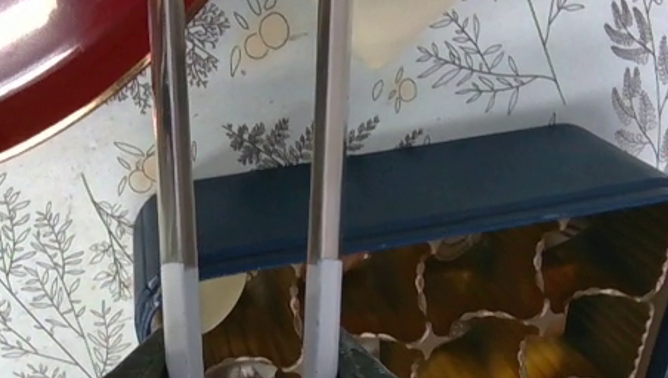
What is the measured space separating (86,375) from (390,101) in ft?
0.521

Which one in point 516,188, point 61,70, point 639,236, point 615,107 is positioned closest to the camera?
point 61,70

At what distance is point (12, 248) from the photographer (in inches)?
8.33

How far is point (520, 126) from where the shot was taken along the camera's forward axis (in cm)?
25.0

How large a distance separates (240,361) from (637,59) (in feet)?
0.593

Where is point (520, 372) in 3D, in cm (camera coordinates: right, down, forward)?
(7.1, 7.0, 24.7)

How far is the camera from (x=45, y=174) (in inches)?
8.07

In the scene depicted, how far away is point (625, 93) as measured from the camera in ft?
0.846

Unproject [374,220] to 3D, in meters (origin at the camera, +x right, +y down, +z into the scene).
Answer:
(0.011, 0.010, 0.191)

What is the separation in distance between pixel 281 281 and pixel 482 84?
0.330ft

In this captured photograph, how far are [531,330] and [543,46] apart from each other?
10.0 centimetres

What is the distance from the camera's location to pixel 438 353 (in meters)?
0.263

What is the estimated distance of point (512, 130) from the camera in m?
0.250

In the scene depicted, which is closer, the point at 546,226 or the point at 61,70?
the point at 61,70

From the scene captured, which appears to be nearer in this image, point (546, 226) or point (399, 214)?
point (399, 214)

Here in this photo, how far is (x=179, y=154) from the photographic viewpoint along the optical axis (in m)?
0.109

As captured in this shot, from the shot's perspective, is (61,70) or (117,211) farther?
(117,211)

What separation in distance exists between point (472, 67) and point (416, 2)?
5.1 centimetres

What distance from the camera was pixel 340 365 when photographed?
0.359ft

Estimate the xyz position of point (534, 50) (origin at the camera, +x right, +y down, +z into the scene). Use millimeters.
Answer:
(69, -48, 239)

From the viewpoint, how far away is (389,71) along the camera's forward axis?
226 millimetres

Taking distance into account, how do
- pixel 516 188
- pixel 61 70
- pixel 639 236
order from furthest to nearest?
pixel 639 236
pixel 516 188
pixel 61 70

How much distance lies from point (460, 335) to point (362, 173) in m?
0.087
